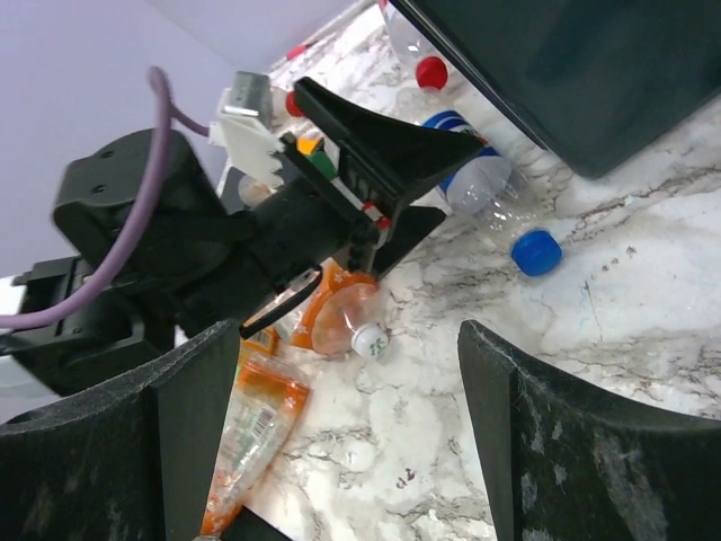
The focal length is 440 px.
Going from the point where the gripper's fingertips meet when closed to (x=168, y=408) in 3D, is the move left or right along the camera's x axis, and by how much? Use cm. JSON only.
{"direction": "left", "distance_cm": 3.7}

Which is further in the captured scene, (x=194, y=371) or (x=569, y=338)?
(x=569, y=338)

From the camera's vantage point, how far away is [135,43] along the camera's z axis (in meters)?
0.813

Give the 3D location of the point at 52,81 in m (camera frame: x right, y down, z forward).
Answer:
(-0.515, -0.317, 0.721)

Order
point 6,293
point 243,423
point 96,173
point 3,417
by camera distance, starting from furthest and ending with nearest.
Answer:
1. point 3,417
2. point 243,423
3. point 6,293
4. point 96,173

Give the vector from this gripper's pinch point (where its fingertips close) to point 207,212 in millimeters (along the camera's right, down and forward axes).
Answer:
(-72, -50, 71)

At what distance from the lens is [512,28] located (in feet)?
0.680

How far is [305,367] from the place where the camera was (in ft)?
1.586

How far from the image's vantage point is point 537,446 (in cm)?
8.1

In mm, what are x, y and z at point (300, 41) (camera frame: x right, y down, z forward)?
(-123, -447, 843)

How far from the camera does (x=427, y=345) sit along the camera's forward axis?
0.378 m

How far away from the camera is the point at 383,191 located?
0.817 feet

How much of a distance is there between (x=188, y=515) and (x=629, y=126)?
1.025 feet

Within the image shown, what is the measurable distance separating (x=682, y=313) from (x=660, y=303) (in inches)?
0.50

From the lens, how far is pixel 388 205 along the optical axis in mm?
255

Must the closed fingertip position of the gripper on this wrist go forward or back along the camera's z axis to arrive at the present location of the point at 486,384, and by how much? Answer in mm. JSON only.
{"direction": "back", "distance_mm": 34}

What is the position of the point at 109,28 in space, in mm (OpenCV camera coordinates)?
(-457, -440, 783)

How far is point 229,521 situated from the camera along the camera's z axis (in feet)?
1.458

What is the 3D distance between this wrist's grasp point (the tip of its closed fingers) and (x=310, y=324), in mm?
275

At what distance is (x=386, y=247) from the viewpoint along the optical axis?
0.353 metres

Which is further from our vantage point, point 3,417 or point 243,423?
point 3,417

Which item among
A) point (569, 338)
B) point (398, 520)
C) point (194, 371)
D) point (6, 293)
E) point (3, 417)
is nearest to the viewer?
point (194, 371)

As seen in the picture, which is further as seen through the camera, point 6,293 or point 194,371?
point 6,293

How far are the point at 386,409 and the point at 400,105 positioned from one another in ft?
1.145

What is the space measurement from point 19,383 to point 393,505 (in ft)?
0.887

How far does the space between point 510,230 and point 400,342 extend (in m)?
0.137

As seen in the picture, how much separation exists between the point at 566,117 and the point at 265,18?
73.2cm
